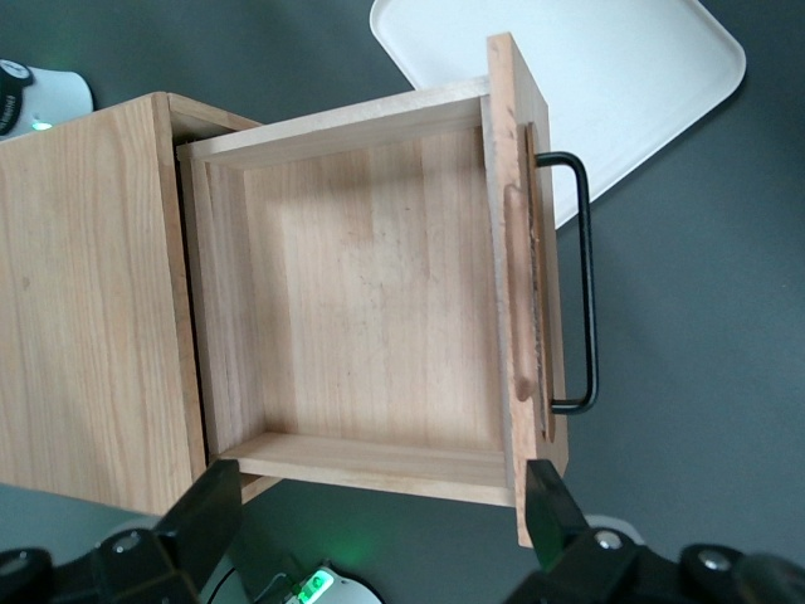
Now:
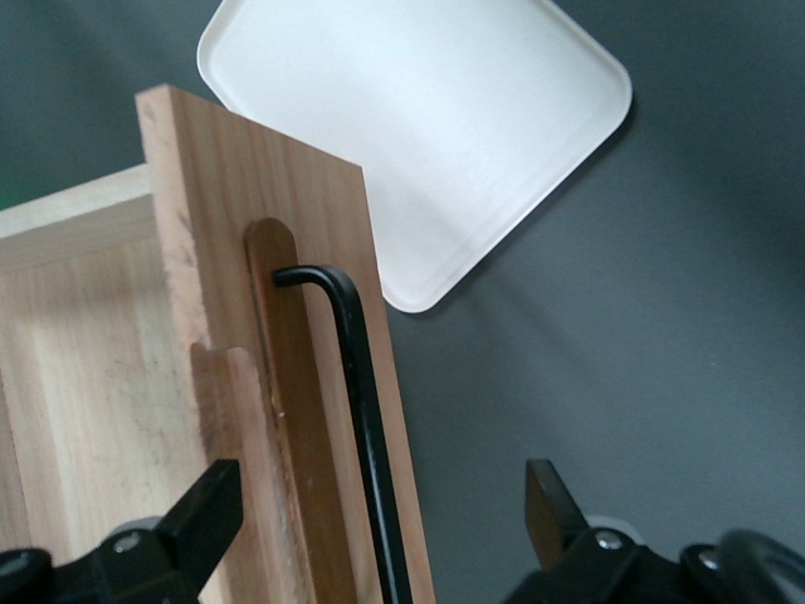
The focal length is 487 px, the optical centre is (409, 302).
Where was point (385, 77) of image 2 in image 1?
[535, 43]
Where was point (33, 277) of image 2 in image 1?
[286, 170]
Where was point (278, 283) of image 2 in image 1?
[537, 163]
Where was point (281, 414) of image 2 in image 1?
[537, 240]
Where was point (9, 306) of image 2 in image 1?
[262, 191]
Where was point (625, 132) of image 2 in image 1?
[735, 99]
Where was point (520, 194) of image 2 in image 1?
[640, 144]
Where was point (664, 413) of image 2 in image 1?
[738, 322]
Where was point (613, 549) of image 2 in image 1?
on the gripper
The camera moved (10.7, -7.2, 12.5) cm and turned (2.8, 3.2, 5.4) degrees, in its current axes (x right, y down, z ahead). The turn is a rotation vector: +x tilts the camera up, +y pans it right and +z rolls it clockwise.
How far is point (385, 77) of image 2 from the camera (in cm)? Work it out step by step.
In image 1: (535, 43)
Lens distortion: small
Corrected for the turn = (535, 43) rotated by (-2.8, -3.2, -5.4) degrees = (481, 66)
Shift in x = 481 - 385 = 96 px
Pixels from centre = 481 - 409 = 72 px
Depth = (focal length × move right - pixels from centre × move ahead) / shift = (487 × 10.7 - 72 × 12.5) / 96 = (5210.9 - 900) / 96 = 4310.9 / 96 = 44.9 cm
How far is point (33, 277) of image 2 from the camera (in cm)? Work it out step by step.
In image 1: (286, 170)
Lens distortion: small
Corrected for the turn = (286, 170) rotated by (-2.8, -3.2, -5.4) degrees = (247, 207)
Shift in x = 247 - 33 = 214 px
Pixels from centre = 247 - 409 = -162 px
Depth = (focal length × move right - pixels from centre × move ahead) / shift = (487 × 10.7 - (-162) × 12.5) / 214 = (5210.9 - (-2025)) / 214 = 7235.9 / 214 = 33.8 cm
